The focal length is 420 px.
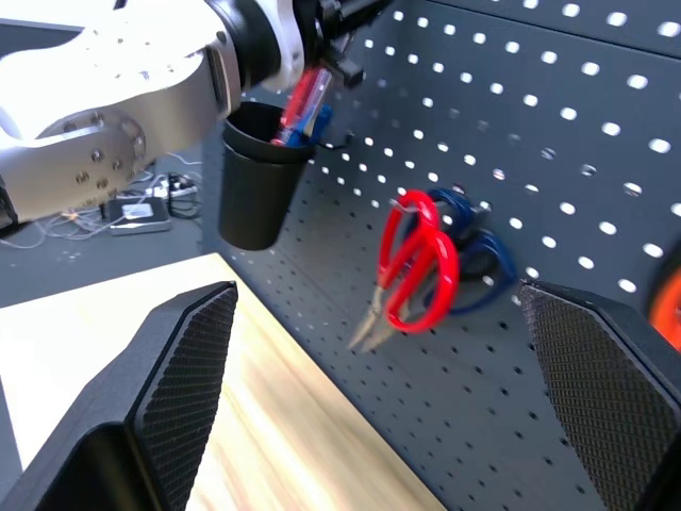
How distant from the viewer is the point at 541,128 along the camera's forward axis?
0.785 feet

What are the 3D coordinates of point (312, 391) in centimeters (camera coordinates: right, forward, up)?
(-2.8, 47.9, -16.0)

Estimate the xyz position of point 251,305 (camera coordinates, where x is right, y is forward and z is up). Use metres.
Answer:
(-0.119, 0.583, -0.073)

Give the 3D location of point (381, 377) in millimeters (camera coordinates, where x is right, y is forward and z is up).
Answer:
(47, 435, -131)

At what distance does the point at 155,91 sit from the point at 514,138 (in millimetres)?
202

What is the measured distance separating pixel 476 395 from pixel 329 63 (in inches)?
10.88

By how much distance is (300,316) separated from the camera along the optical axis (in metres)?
0.53

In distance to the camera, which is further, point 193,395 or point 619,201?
point 619,201

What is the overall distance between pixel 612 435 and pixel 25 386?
0.53 metres

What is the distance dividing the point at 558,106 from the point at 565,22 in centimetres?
4.2

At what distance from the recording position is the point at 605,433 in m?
0.07

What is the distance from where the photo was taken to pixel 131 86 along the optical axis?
191 millimetres

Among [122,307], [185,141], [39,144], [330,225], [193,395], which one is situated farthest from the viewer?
[122,307]

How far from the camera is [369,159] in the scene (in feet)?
1.16

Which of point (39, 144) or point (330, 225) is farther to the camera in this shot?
point (330, 225)

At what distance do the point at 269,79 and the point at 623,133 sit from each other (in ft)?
0.65

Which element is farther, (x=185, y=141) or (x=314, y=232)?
(x=314, y=232)

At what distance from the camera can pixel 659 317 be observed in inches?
8.45

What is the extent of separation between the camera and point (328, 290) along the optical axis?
46.7 centimetres

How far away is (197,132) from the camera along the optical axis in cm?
22.0

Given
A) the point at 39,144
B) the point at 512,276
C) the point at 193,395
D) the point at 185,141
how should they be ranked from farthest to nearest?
the point at 512,276
the point at 185,141
the point at 39,144
the point at 193,395

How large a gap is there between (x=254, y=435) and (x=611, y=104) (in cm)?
40.3

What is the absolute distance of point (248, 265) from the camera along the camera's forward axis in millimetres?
610
